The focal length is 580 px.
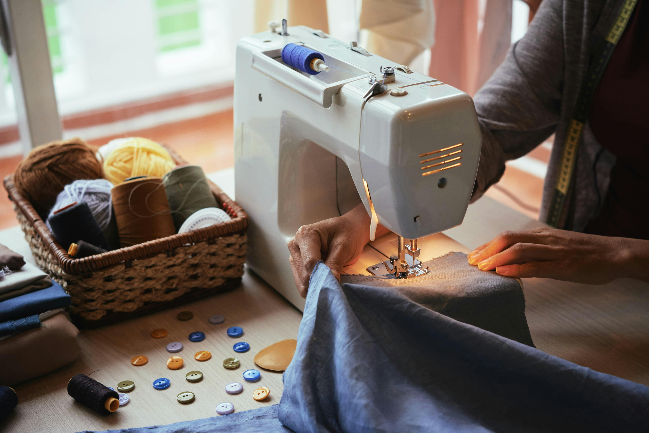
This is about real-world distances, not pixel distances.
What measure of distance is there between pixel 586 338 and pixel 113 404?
0.74 meters

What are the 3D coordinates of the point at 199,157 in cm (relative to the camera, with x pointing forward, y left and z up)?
(334, 72, 34)

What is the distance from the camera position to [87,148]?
1256 mm

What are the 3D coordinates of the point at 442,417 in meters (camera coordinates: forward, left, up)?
(0.69, -0.14, -0.24)

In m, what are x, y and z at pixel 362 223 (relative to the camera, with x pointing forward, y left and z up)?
(0.98, -0.07, -0.01)

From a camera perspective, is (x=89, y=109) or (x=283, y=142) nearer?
(x=283, y=142)

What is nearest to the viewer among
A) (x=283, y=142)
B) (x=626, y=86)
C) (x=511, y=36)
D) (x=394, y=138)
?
(x=394, y=138)

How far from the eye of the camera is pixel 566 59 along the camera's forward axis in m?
1.22

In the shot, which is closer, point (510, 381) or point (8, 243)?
point (510, 381)

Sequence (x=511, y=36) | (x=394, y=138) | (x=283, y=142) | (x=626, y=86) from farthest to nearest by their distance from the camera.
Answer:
1. (x=511, y=36)
2. (x=626, y=86)
3. (x=283, y=142)
4. (x=394, y=138)

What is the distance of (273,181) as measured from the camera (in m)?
1.03

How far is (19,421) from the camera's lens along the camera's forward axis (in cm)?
81

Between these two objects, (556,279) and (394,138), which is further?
(556,279)

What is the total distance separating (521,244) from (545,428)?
29cm

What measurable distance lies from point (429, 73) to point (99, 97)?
6.79 ft

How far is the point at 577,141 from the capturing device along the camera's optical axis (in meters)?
1.29

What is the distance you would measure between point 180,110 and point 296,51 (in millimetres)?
2702

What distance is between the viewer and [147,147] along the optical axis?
1269 mm

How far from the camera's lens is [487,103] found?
3.86ft

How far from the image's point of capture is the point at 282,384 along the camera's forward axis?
88 centimetres

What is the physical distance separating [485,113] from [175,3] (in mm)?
2846

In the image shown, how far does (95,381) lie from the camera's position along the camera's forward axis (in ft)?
2.80

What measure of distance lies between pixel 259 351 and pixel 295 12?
923 millimetres
